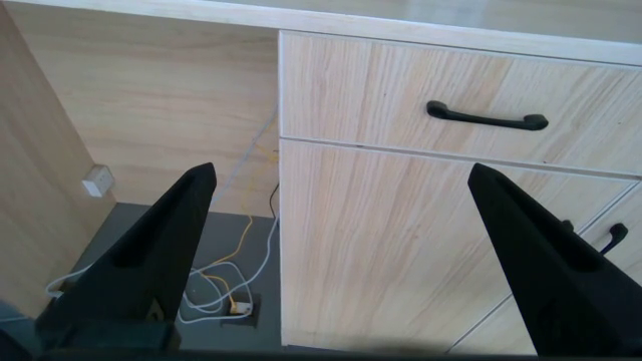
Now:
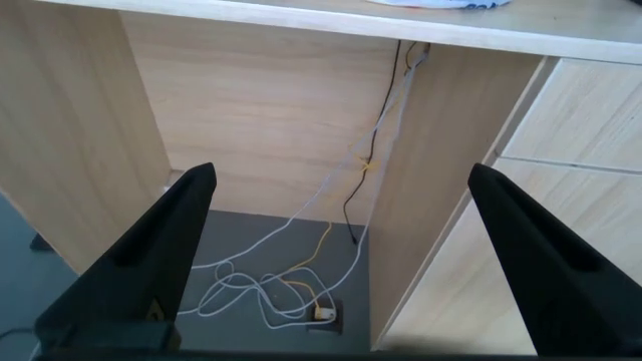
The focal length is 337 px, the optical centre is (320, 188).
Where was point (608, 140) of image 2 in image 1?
[373, 118]
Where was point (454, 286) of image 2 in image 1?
[317, 276]
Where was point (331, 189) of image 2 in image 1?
[255, 183]
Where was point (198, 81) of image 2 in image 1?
[99, 73]
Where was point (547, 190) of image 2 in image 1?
[345, 172]
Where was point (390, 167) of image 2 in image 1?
hidden
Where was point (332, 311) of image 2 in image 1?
[249, 305]
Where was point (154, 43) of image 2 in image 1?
[47, 33]
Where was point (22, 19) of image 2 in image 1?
out of view
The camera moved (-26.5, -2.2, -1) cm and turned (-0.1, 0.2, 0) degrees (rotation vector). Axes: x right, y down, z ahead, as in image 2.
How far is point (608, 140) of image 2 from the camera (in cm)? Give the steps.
In image 1: (373, 118)
Lens distortion: small
With the camera's turn undone = (373, 118) rotated by (0.1, -0.2, 0) degrees = (372, 117)
Shift in x = 372 − 608 = -236 px
Pixels from centre = 372 − 320 = 52 px
Depth = (focal length × move right − pixels from centre × move ahead) / shift = (337 × (-26.5) − 52 × (-1)) / (-236) = (-8930.5 − (-52)) / (-236) = -8878.5 / (-236) = 37.6 cm
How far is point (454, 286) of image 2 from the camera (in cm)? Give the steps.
In image 1: (317, 276)
Lens distortion: small
With the camera's turn undone = (317, 276) rotated by (0.1, -0.2, 0) degrees = (316, 275)
Shift in x = 316 − 454 = -138 px
Pixels from centre = 316 − 320 = -4 px
Depth = (focal length × move right − pixels from centre × move ahead) / shift = (337 × (-26.5) − (-4) × (-1)) / (-138) = (-8930.5 − 4) / (-138) = -8934.5 / (-138) = 64.7 cm
